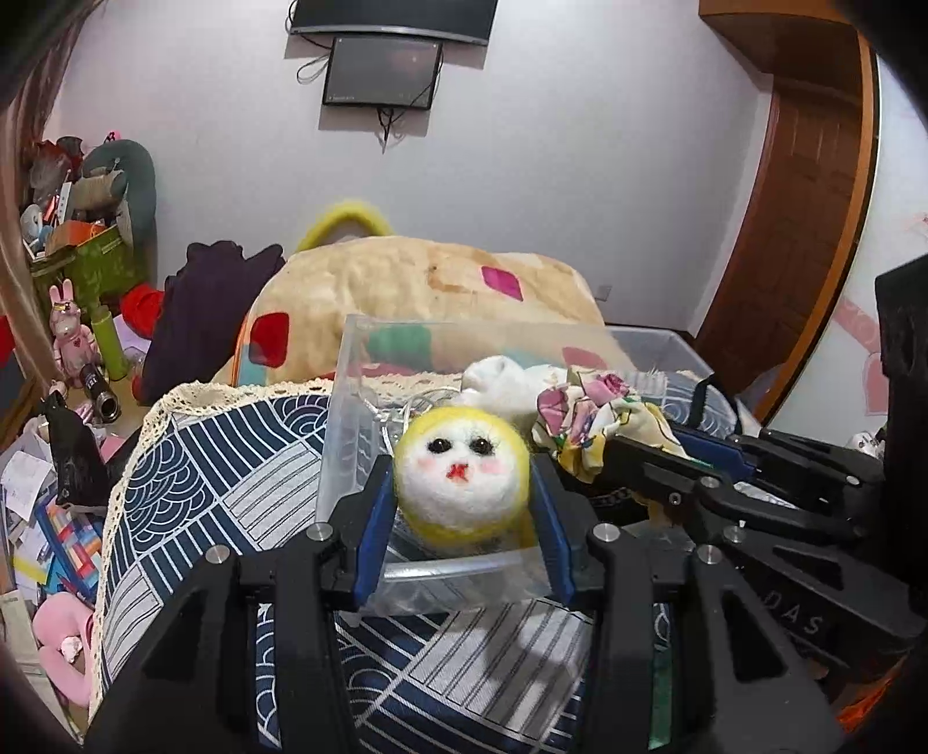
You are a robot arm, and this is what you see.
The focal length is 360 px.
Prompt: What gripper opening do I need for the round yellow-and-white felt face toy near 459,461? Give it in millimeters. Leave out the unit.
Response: 41

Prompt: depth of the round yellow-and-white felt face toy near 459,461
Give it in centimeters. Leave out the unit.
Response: 10.1

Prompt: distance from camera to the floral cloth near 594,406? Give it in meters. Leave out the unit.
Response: 0.134

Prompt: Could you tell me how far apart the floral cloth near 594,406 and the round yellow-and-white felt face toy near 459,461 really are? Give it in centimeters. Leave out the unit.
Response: 6.4

